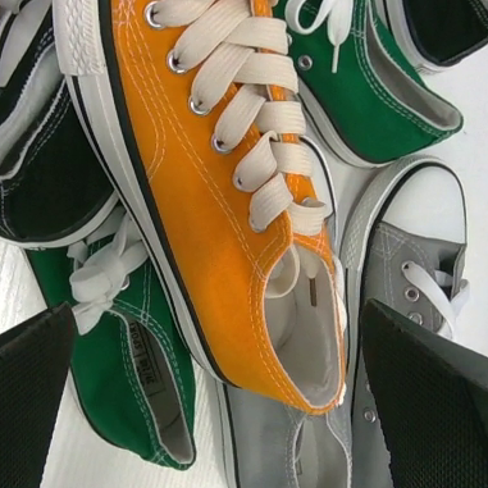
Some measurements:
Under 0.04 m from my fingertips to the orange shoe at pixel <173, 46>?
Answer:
Nope.
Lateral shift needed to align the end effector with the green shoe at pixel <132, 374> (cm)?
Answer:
Left by 4.2 cm.
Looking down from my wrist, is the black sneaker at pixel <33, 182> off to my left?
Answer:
Yep.
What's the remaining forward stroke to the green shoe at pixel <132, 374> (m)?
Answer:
Around 0.034 m.
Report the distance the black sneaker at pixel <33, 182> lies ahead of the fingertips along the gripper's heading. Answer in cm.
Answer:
Around 5.5 cm.
